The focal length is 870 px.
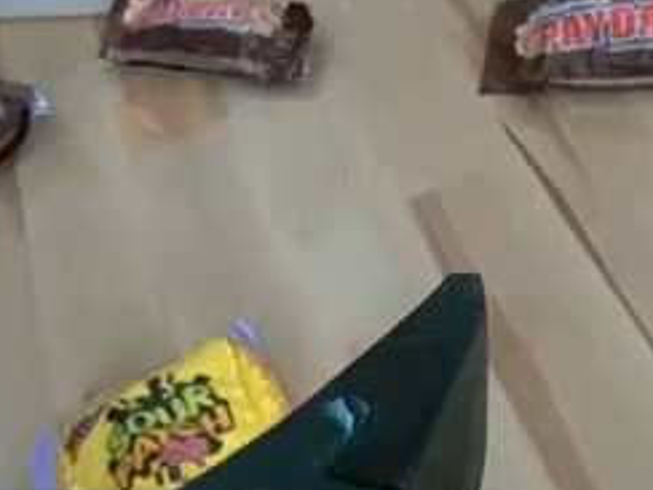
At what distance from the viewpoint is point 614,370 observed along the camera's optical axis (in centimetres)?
24.7

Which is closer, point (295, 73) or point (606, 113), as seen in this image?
point (606, 113)

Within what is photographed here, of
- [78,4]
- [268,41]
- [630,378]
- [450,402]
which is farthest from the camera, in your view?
[78,4]

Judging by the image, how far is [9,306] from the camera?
1.126 ft

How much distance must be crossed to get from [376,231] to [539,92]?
7.9cm

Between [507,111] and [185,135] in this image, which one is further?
[185,135]

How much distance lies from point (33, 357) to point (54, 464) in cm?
4.3

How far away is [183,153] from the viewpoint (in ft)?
1.169

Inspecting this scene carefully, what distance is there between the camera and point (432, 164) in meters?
0.311

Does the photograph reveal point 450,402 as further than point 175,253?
No

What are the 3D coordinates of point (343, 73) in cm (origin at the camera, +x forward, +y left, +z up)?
(35.1, -0.7, 6.8)

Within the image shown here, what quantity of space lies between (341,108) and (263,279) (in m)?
0.076

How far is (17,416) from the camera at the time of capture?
1.034ft

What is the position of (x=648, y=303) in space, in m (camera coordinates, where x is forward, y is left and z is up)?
(0.254, -0.096, -0.018)

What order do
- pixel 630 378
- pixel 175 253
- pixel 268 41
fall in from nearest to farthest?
1. pixel 630 378
2. pixel 175 253
3. pixel 268 41

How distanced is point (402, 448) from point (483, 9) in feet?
0.997

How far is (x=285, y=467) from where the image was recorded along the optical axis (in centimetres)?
6.5

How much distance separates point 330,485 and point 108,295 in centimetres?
27.9

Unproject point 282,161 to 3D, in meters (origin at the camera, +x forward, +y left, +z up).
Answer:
(0.337, 0.015, 0.031)

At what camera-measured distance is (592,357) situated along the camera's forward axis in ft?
0.826

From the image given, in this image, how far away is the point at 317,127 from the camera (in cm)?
34.0

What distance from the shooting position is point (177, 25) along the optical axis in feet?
1.218

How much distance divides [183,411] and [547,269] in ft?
0.380
